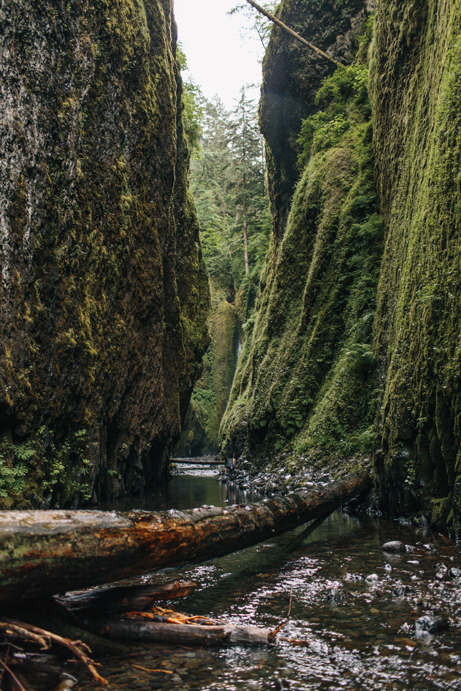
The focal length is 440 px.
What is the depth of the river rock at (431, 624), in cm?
346.9
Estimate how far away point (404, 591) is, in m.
4.367
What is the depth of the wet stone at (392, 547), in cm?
589.1
